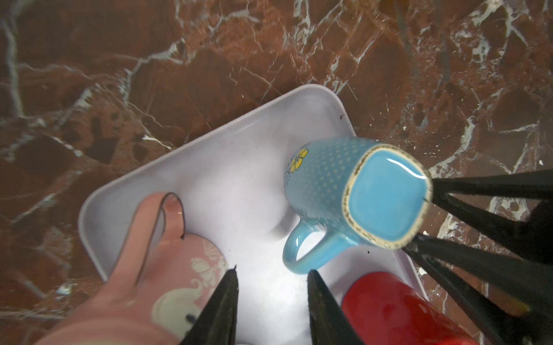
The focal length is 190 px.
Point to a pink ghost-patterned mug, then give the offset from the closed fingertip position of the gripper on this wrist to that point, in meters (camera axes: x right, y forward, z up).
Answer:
(150, 284), offset (-0.068, 0.012, -0.007)

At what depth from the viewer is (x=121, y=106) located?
0.611 feet

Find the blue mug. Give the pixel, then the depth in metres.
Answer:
(329, 179), 0.116 metres

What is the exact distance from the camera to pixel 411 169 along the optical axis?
10.8cm

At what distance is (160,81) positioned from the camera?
0.625 feet

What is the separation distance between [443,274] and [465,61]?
0.832 ft

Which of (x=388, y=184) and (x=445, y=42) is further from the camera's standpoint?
(x=445, y=42)

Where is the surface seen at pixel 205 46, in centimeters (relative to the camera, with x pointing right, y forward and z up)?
(-7.0, 19.5, 11.9)

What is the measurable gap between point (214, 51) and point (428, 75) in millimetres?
245

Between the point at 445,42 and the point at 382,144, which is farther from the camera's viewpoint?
the point at 445,42

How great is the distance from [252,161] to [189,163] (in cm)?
6.2

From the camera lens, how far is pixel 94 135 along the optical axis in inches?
7.22

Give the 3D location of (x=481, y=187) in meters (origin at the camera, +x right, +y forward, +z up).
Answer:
(0.132, 0.125, -0.009)

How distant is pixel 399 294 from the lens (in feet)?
0.604

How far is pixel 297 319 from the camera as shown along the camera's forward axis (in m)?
0.209

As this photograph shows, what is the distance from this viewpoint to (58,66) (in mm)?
179

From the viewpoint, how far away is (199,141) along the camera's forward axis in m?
0.184

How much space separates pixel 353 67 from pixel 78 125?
0.282 meters

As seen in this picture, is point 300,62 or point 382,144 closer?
point 382,144
